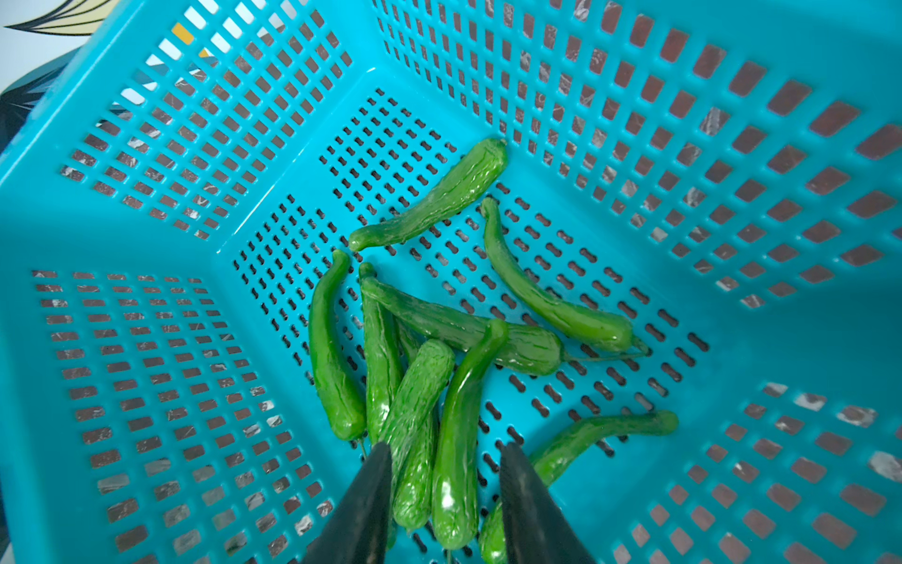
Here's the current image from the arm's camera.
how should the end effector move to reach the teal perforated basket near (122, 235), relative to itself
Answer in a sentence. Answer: The fingertips need to go 20.5 cm left, 2.1 cm up and 12.6 cm forward.
